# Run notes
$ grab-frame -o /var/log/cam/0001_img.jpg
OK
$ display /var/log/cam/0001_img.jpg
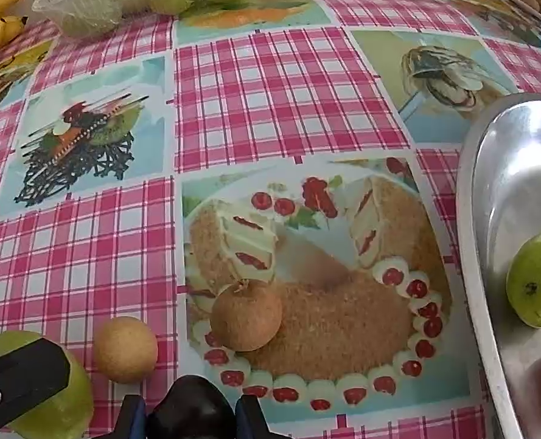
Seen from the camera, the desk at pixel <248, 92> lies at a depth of 8.4 inches.
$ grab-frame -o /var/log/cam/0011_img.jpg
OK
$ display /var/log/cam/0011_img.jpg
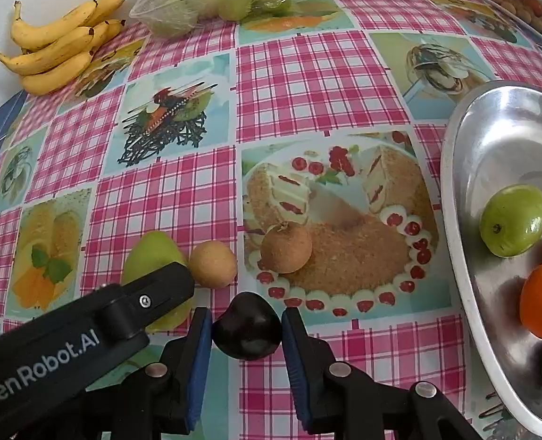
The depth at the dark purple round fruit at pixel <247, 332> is 4.2 inches.
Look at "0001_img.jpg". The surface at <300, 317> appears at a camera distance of 5.6 inches.
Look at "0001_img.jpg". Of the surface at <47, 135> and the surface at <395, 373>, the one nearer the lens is the surface at <395, 373>.
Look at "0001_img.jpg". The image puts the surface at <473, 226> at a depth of 4.9 inches.
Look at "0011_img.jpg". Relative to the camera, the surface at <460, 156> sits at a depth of 5.3 inches.
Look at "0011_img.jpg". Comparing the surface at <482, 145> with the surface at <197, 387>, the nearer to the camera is the surface at <197, 387>.
